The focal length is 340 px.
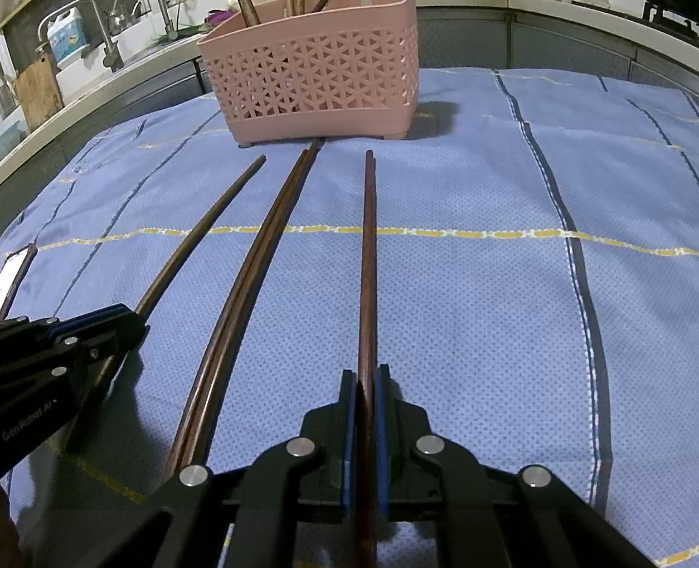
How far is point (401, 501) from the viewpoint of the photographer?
63 millimetres

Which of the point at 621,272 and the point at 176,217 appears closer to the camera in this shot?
the point at 621,272

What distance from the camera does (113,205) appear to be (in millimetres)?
258

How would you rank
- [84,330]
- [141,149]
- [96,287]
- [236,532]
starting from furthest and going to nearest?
[141,149], [96,287], [84,330], [236,532]

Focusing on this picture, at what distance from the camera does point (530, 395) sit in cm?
10.8

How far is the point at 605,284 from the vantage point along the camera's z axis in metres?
0.128

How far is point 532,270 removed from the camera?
142mm

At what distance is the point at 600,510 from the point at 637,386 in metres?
0.053

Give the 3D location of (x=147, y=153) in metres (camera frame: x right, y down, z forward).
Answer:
(-0.232, -0.151, 0.323)

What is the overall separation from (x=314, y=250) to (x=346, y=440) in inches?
4.34

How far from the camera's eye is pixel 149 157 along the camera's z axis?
1.021 feet

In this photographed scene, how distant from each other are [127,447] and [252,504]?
0.110 m

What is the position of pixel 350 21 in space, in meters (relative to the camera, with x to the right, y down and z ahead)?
(-0.001, -0.168, 0.172)

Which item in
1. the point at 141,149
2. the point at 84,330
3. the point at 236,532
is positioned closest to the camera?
the point at 236,532

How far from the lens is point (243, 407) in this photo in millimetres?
129

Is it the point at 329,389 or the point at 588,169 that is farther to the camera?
the point at 588,169

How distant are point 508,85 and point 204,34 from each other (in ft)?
1.956

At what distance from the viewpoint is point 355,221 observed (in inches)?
7.25

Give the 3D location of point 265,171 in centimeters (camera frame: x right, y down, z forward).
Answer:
(-6.2, -8.2, 23.6)

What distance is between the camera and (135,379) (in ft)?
0.471

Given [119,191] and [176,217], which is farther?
[119,191]

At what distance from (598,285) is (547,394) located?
0.063m

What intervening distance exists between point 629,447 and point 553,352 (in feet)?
0.169
